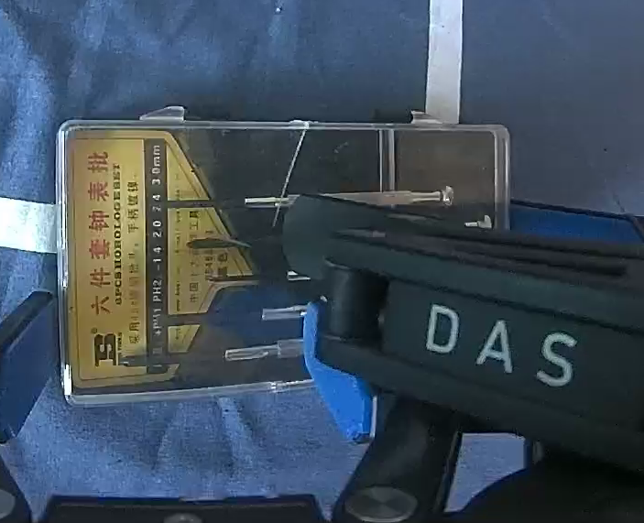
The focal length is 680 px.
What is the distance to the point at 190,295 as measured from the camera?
154mm

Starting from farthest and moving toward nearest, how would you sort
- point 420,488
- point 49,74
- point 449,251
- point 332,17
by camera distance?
point 332,17 → point 49,74 → point 449,251 → point 420,488

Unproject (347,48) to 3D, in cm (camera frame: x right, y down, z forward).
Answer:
(0.8, -5.8, 18.1)

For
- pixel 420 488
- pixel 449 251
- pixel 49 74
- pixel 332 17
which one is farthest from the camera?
pixel 332 17

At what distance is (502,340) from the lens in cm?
8.1

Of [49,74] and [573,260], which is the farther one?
[49,74]

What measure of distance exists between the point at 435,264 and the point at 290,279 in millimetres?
77

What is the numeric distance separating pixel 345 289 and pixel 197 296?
2.46 inches

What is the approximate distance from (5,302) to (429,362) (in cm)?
11.0

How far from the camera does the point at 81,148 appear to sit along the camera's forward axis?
0.476 ft

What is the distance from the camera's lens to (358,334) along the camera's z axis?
102mm

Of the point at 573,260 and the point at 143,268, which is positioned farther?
the point at 143,268

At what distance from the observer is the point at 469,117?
20.2 centimetres

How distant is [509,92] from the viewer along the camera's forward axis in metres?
0.208

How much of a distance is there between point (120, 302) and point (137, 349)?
12 millimetres

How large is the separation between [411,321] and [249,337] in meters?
0.074

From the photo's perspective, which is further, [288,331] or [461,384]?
[288,331]

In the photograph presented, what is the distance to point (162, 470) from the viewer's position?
0.177m

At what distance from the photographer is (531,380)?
0.078 metres

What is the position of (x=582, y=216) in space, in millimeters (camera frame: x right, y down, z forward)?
(64, -9, 157)

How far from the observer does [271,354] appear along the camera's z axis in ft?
0.536

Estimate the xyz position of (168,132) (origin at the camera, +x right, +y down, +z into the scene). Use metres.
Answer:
(-0.035, -0.029, 0.150)

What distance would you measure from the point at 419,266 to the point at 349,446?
4.81 inches
